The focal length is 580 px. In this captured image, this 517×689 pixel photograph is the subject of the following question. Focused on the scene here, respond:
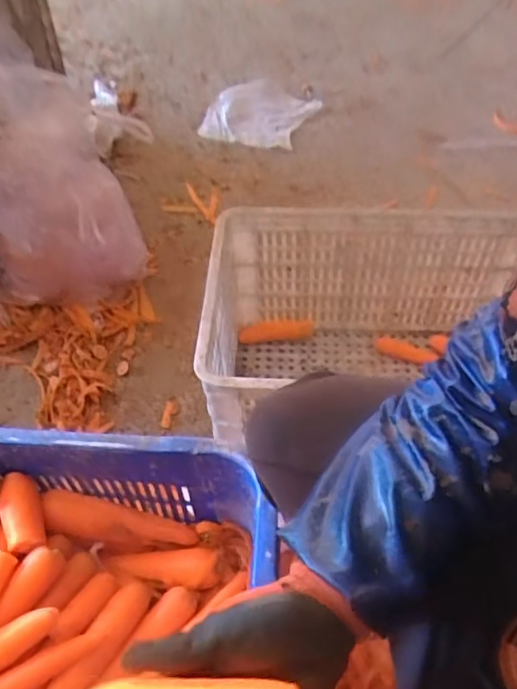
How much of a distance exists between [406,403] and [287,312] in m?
0.746

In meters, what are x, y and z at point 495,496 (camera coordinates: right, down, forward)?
(0.155, 0.099, 0.363)

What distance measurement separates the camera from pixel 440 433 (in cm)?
37.0

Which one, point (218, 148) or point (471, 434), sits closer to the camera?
point (471, 434)

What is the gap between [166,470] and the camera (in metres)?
0.663

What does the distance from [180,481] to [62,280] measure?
0.638m

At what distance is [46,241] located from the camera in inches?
42.16

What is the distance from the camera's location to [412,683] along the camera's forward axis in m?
0.440

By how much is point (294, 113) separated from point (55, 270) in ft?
2.977

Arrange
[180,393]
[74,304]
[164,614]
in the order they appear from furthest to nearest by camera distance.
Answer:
1. [74,304]
2. [180,393]
3. [164,614]

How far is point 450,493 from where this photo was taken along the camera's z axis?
0.359 metres

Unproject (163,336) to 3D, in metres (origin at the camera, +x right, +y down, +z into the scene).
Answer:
(-0.193, -0.013, 1.190)

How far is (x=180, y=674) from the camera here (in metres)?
0.315

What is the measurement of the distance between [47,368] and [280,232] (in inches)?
20.32

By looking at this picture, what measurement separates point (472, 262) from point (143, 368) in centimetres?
63.2

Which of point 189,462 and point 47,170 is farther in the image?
point 47,170

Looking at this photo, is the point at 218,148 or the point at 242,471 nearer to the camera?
the point at 242,471

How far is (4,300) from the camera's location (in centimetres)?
117.6

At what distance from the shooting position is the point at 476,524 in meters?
0.367

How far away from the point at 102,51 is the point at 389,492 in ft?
7.426

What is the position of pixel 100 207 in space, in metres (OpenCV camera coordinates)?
(-0.298, -0.256, 1.133)

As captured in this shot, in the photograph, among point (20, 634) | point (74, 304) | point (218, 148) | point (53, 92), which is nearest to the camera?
point (20, 634)

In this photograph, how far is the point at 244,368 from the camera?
1.120 meters
